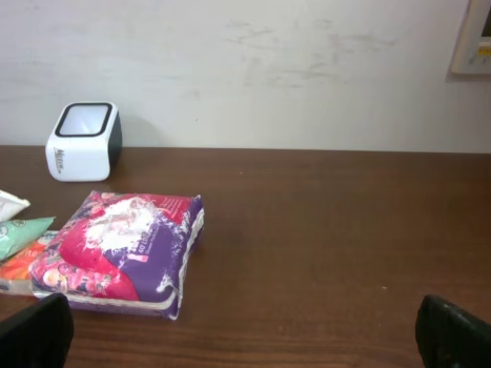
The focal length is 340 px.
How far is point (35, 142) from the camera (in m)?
0.634
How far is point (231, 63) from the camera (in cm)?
55.1
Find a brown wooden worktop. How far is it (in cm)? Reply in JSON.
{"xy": [348, 252], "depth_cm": 37.6}
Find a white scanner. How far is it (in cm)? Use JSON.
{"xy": [83, 126], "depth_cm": 51.6}
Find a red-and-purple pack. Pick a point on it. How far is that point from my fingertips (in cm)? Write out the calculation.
Where the fingertips would meet: at (239, 313), depth ≈ 9.5 cm
Red-and-purple pack: at (122, 252), depth ≈ 28.1 cm
Ahead = object depth − fingertip depth = 28.1 − 9.5 = 18.6 cm
Right of the fingertips ≈ -9.6 cm
Down from the fingertips ≈ 1.9 cm
Distance = √(ahead² + right² + down²) = √(18.6² + (-9.6)² + 1.9²) = 21.0 cm
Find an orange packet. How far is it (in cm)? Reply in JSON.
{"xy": [17, 272], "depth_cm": 30.9}
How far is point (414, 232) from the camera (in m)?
0.407
